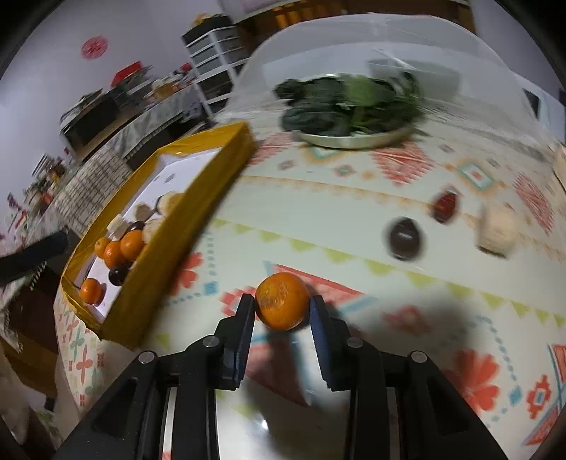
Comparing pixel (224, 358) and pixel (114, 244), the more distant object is pixel (114, 244).
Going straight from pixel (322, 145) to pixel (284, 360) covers 23 cm.
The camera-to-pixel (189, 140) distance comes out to 33 cm.
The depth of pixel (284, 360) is 12 cm.
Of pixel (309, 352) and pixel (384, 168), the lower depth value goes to pixel (309, 352).
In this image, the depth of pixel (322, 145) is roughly 24 cm.
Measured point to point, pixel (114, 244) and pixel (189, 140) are 23 cm apart.
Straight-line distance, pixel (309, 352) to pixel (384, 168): 18 cm.
